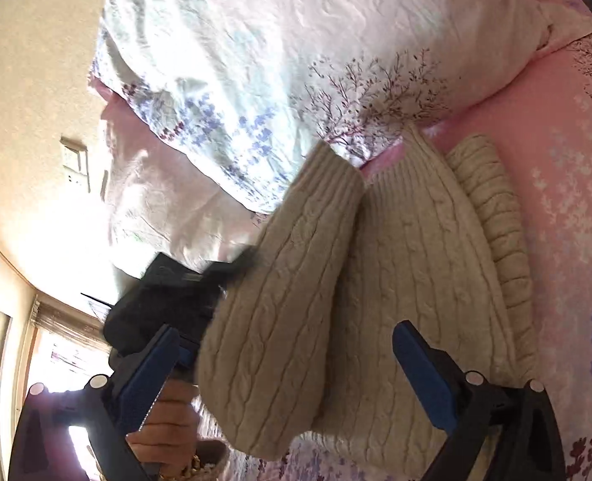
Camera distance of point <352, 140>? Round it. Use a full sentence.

Point <352, 140> is at a depth of 8 inches.

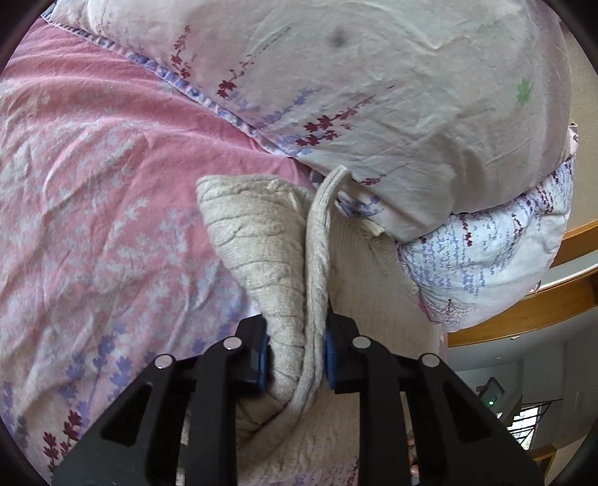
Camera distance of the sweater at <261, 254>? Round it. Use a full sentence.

The sweater at <261, 254> is at a depth of 4 inches.

